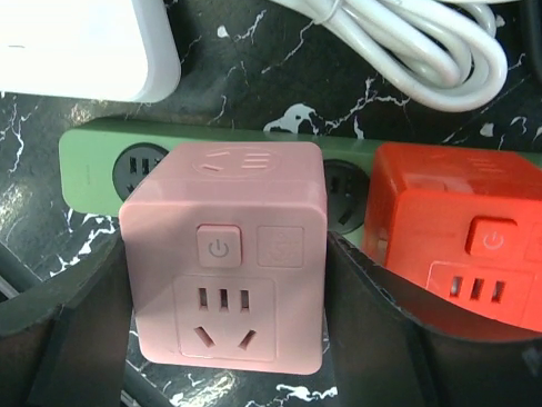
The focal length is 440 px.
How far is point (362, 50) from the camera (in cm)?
18.2
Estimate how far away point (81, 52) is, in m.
0.184
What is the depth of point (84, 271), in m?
0.103
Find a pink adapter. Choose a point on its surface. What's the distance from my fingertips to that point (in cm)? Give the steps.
Where the fingertips would meet: at (230, 238), depth: about 14.9 cm
Pink adapter: at (224, 226), depth: about 11.8 cm
Ahead = object depth - fingertip depth = 11.8 - 14.9 = -3.1 cm
Right of the fingertips: about -0.1 cm
Down from the fingertips: about -0.7 cm
Total distance = sqrt(ahead^2 + right^2 + down^2) = sqrt((-3.1)^2 + (-0.1)^2 + (-0.7)^2) = 3.2 cm
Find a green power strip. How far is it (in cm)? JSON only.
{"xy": [91, 148], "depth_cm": 21.6}
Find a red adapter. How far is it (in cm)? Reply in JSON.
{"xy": [477, 226], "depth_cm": 12.9}
